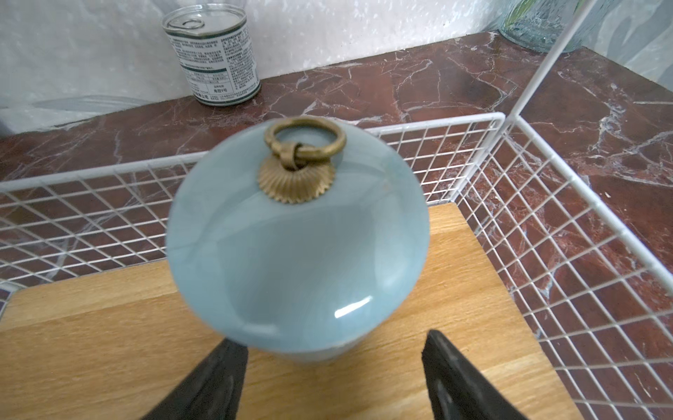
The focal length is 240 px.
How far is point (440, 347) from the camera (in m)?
0.08
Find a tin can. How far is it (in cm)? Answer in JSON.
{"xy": [206, 29], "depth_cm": 20.6}
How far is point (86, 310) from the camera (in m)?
0.13
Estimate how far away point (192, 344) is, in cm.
12.7
